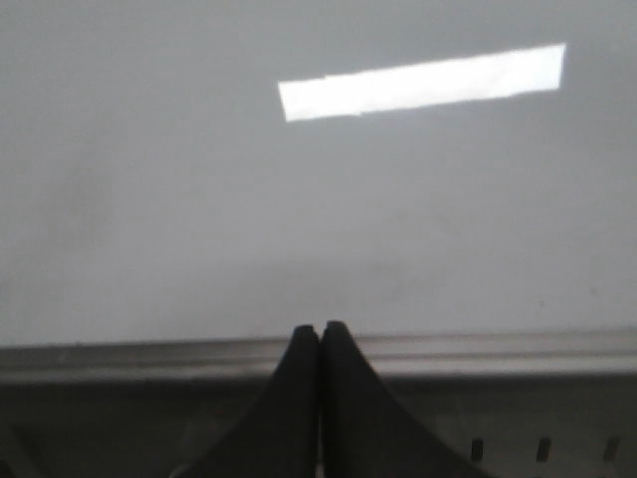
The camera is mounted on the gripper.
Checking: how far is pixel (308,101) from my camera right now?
around 24.4 cm
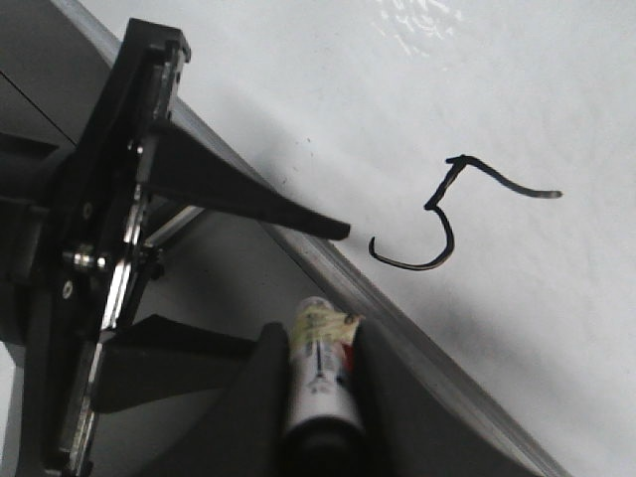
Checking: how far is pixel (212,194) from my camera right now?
around 15.3 cm
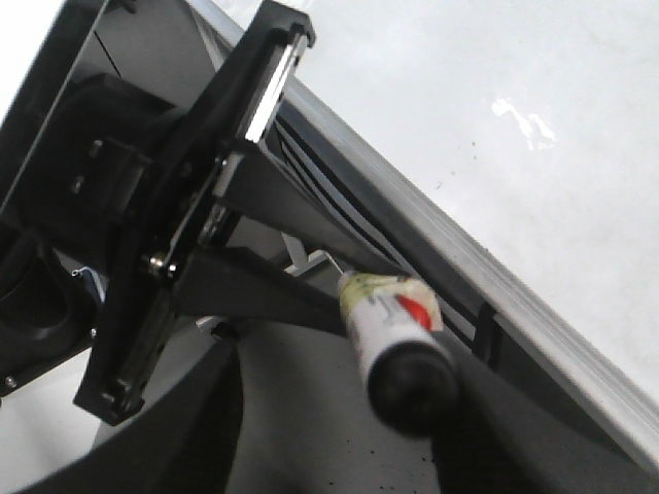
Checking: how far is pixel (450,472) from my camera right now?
around 9.6 cm
